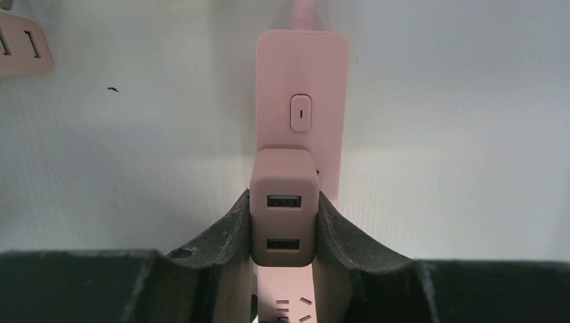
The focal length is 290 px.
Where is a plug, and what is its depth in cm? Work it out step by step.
Pixel: (283, 185)
Edges: (284, 149), (284, 266)
Span in pixels = 266 - 149 = 117 px
Real span ~ 4.7 cm
Depth = focal length * real span / span in pixels = 290 * 4.7 / 117 = 11.6 cm
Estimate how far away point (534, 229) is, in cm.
19.9
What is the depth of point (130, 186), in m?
0.16
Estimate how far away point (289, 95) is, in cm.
12.7
